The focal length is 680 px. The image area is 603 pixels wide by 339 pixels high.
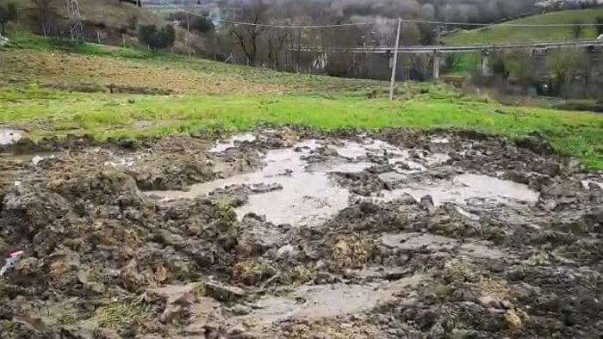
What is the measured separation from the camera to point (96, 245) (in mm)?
8789

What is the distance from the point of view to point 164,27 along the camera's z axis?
46.5 m

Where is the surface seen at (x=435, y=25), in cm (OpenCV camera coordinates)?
(1030, -1109, 5250)

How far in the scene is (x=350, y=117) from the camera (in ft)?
70.3

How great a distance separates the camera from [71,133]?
1748cm

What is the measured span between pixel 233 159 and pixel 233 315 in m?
8.19

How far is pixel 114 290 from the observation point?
24.7 feet

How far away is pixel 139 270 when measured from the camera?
8102 millimetres

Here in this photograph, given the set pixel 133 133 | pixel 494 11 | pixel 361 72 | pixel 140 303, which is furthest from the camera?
pixel 494 11

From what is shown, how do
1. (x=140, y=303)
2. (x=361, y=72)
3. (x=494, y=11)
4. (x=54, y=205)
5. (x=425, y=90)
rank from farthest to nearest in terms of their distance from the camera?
(x=494, y=11), (x=361, y=72), (x=425, y=90), (x=54, y=205), (x=140, y=303)

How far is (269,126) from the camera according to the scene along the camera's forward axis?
64.5ft

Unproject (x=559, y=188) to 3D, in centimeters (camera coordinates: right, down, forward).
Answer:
(500, 38, 1323)

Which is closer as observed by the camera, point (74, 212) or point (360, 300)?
point (360, 300)

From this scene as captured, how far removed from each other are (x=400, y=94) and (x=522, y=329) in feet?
84.7

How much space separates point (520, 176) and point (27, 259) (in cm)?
1020

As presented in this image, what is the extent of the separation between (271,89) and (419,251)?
2355 cm

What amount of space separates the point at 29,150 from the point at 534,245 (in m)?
11.4

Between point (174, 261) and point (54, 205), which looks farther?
point (54, 205)

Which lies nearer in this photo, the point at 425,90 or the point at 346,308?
the point at 346,308

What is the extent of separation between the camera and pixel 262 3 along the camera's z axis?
54156 mm

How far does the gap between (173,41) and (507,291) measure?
4102 centimetres

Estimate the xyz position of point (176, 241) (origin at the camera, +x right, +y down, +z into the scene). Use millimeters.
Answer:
(-1709, 981, 9312)

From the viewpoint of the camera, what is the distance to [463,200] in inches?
508
